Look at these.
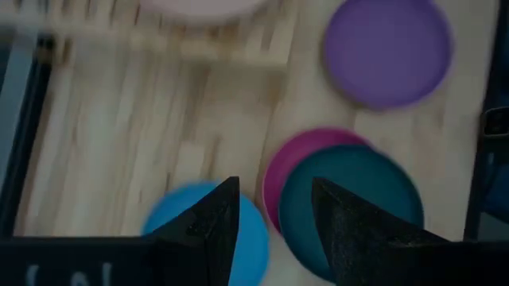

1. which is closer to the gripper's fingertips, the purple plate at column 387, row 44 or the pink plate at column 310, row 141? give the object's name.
the pink plate
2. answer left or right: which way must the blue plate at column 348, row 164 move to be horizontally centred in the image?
left
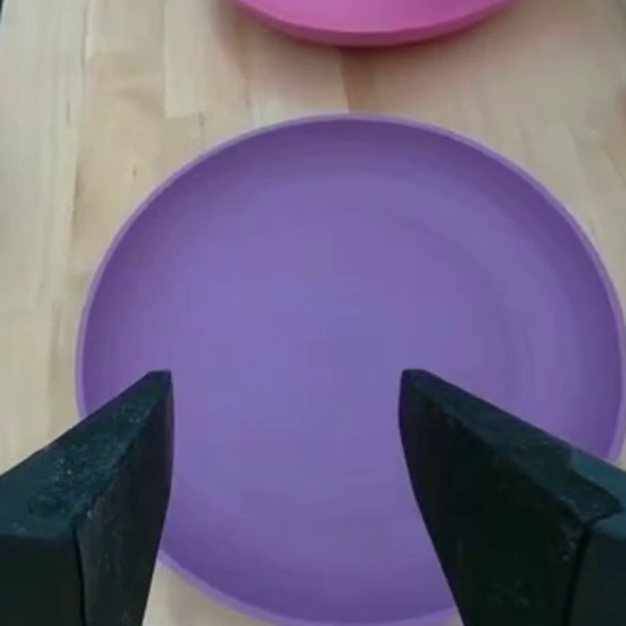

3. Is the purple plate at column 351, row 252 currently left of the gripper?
no
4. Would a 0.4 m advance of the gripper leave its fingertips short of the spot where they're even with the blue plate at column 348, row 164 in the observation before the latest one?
no
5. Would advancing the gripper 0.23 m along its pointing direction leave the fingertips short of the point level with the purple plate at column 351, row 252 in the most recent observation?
no
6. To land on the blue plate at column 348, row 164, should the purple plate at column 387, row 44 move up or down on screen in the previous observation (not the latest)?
down
